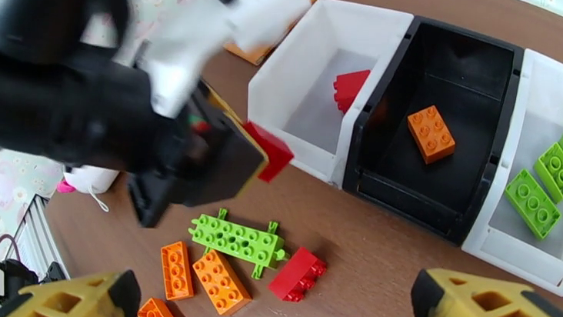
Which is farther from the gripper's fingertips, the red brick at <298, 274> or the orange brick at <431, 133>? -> the orange brick
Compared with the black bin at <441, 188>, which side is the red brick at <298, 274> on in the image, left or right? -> left
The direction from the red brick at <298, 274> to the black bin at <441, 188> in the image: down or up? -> up
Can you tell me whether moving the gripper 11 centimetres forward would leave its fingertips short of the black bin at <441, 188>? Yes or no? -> yes
